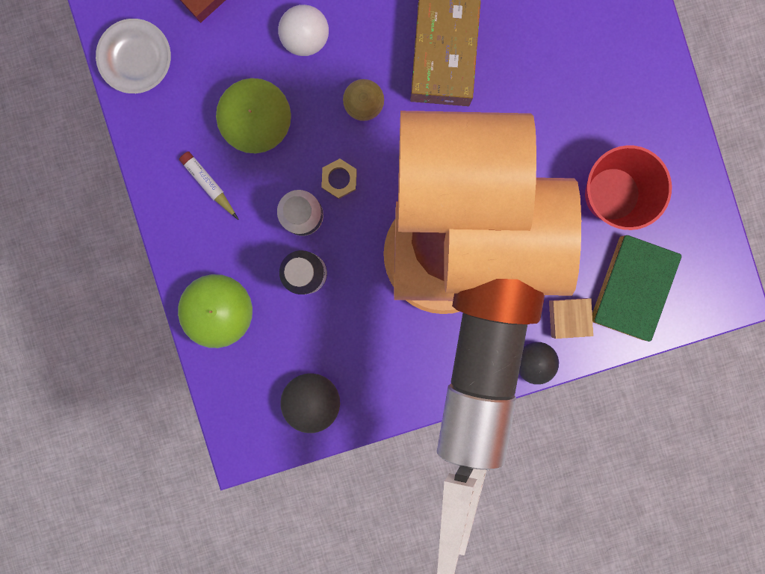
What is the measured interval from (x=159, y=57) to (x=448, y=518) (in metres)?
0.68

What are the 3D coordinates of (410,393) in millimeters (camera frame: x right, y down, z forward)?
(32, 121, 1621)

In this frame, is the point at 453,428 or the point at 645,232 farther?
the point at 645,232

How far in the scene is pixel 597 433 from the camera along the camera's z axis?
8.415ft

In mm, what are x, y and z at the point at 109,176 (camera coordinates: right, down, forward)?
(-493, -200, 2564)

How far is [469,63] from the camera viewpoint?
1550 mm

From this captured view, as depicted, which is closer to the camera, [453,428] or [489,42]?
[453,428]

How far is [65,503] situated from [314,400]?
115.7 centimetres

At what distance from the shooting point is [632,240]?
158.3 cm

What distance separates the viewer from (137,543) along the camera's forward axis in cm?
256.5

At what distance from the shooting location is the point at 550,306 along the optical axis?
1605 millimetres

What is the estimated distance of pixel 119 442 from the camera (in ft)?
8.41

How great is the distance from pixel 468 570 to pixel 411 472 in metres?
0.20

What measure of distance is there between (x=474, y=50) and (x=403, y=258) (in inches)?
10.63

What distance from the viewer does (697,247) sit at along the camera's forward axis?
162.1 cm

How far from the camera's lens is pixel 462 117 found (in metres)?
1.18

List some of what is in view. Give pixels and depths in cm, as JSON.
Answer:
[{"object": "bowl", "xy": [133, 56], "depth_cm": 161.7}]

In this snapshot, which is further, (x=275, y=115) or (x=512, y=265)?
(x=275, y=115)
